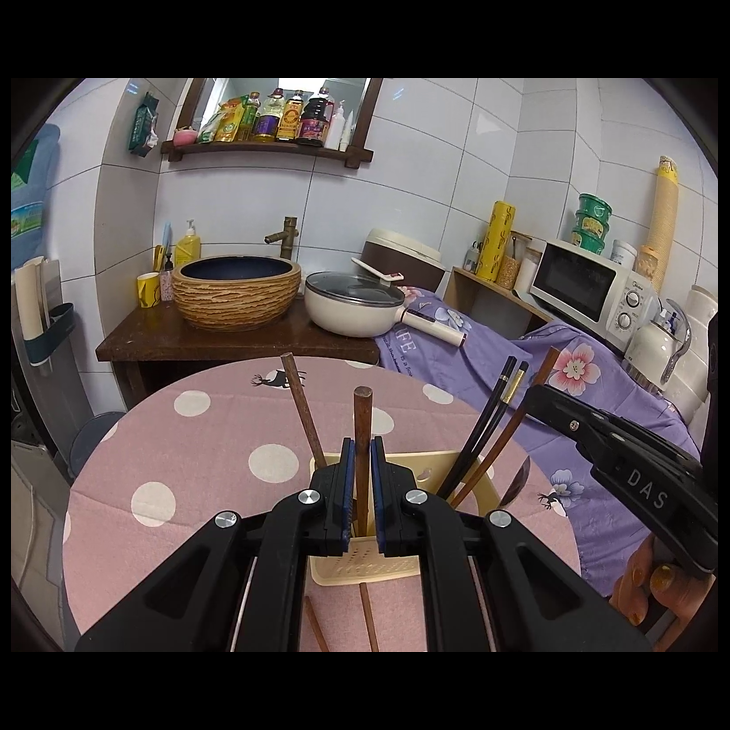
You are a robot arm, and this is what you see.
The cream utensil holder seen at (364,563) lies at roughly 185 millimeters from the camera.
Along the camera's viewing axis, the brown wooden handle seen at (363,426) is 130 millimeters out.
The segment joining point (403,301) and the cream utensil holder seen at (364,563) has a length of 657 millimeters.
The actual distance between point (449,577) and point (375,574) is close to 235 millimeters.
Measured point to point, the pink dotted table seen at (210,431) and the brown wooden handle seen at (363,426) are 338 millimeters apart.
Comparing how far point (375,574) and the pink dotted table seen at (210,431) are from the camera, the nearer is point (375,574).
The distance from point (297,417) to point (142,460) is 268 millimeters.
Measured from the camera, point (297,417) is 437 millimeters away.
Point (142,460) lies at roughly 278 millimeters from the camera.
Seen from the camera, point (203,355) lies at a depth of 559 millimeters.
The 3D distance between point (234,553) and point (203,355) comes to 617 millimeters.
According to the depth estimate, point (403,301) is 725 millimeters from the camera.
